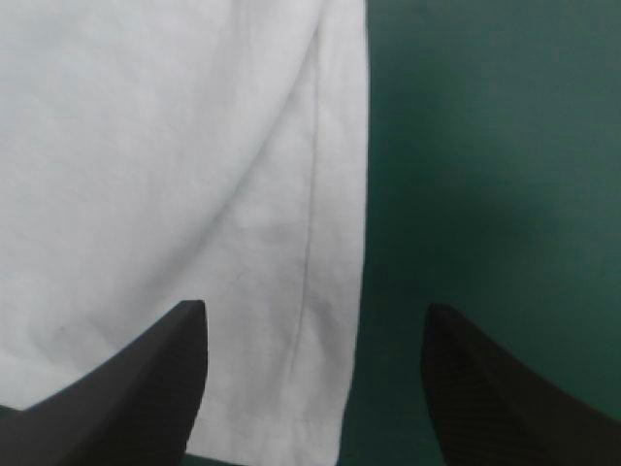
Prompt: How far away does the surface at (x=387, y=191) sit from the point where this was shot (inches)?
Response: 5.6 inches

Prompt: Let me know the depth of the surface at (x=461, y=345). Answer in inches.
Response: 3.8 inches

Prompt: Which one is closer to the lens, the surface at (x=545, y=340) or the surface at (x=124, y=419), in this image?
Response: The surface at (x=124, y=419)

